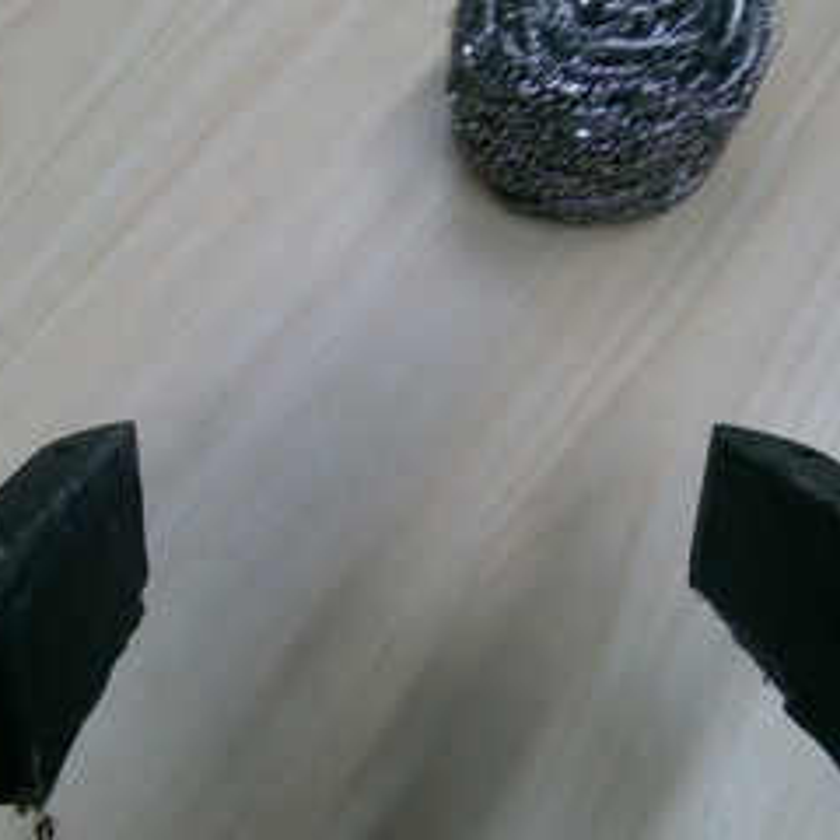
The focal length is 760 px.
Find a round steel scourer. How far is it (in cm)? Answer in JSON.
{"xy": [596, 85], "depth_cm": 13.0}
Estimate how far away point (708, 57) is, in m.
0.127
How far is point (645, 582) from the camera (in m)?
0.136
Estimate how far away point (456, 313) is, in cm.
15.7
